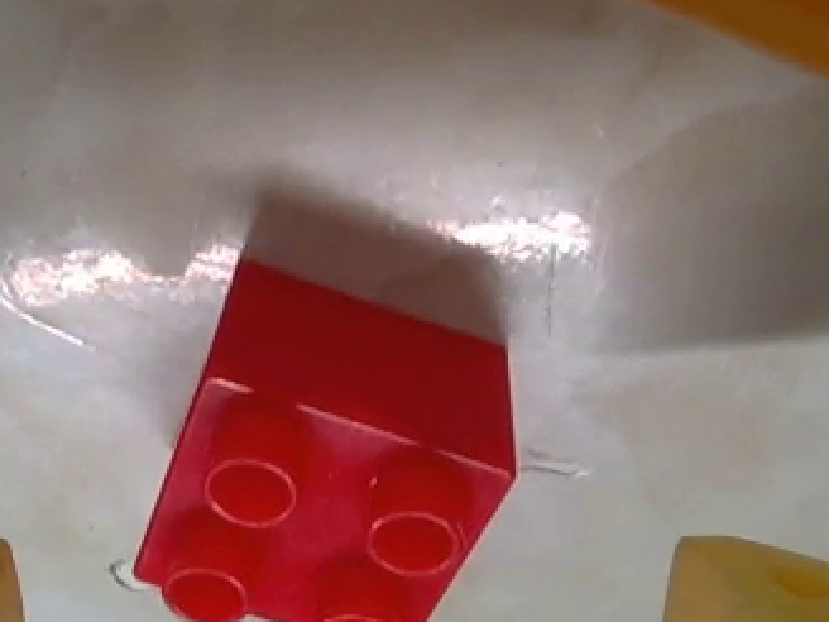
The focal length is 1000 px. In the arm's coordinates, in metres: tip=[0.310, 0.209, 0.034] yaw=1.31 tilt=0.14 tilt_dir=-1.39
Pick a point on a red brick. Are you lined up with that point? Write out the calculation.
Red brick: pixel (332, 489)
Spot straight below the gripper: (350, 536)
Error right in the picture ≈ -0.002 m
Error up in the picture ≈ 0.005 m
Picture right, in the arm's axes = (cos(yaw), sin(yaw)) = (cos(1.31), sin(1.31)) = (0.258, 0.966)
Picture up, in the arm's axes = (-sin(yaw), cos(yaw)) = (-0.966, 0.258)
Move = error right × picture right + error up × picture up = -0.002 × (0.258, 0.966) + 0.005 × (-0.966, 0.258) = (-0.005, -0.001) m
New position = tip + move = (0.310, 0.209) + (-0.005, -0.001) = (0.305, 0.208) m
Distance to move = √((-0.005)² + (-0.001)²) = 0.005 m
Lined up (within 0.02 m)? 0.005 < 0.02, so yes
